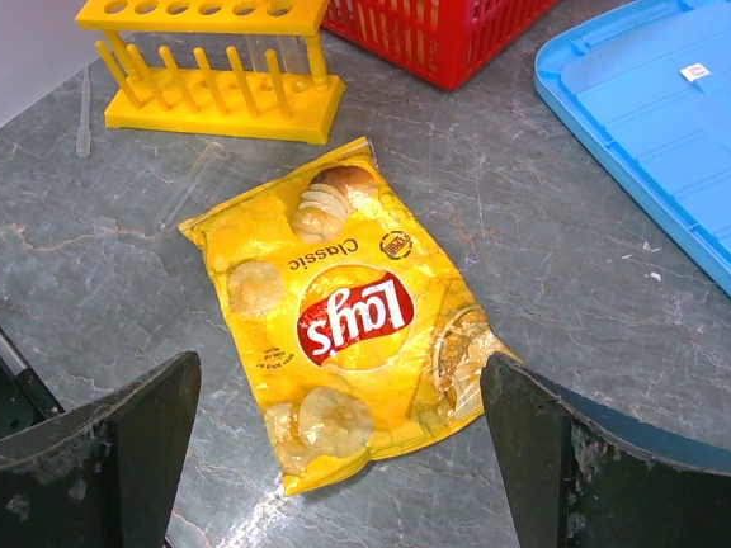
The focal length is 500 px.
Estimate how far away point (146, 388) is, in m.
0.114
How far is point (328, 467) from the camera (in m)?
0.295
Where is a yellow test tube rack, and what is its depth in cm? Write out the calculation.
Position in the image: (276, 104)
Edges: (111, 71), (326, 71)
Size in pixels = 326 − 111 = 215 px
Physical size ≈ 20.1 cm
Depth = focal length × physical size ÷ size in pixels = 500 × 20.1 ÷ 215 = 46.7 cm
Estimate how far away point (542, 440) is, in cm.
10.6
